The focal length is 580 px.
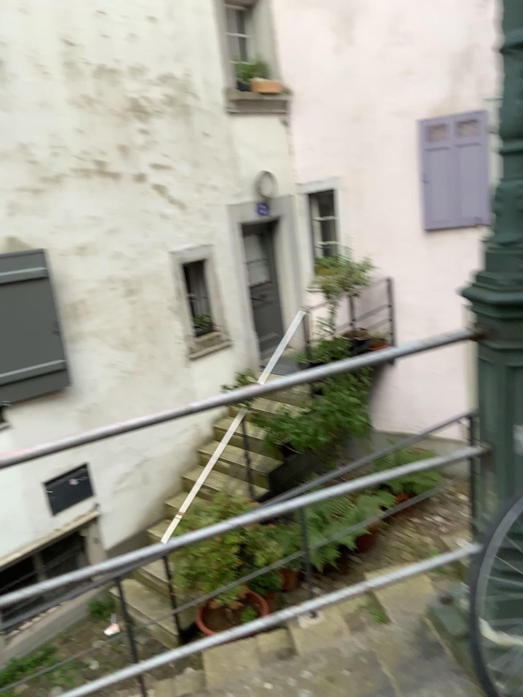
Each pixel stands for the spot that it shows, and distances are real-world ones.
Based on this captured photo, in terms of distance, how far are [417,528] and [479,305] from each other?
298 cm

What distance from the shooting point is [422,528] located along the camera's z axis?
154 inches

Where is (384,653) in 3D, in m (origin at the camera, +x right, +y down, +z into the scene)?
(0.36, 0.90, 1.69)

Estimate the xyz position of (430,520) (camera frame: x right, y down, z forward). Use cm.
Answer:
(118, 122, 406)

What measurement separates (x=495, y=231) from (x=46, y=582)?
1303 mm

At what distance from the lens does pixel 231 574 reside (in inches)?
165

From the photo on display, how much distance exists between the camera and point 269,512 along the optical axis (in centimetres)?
159

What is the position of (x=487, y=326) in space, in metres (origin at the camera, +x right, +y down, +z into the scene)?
(0.53, -0.05, 1.36)

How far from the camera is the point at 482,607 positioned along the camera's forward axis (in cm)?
165

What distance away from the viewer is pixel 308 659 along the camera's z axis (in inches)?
68.3

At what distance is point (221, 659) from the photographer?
3348 millimetres

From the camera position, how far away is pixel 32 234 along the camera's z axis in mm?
4875

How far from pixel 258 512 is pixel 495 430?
2.20 ft

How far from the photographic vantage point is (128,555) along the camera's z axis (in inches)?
56.5

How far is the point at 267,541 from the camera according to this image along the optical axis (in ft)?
14.8
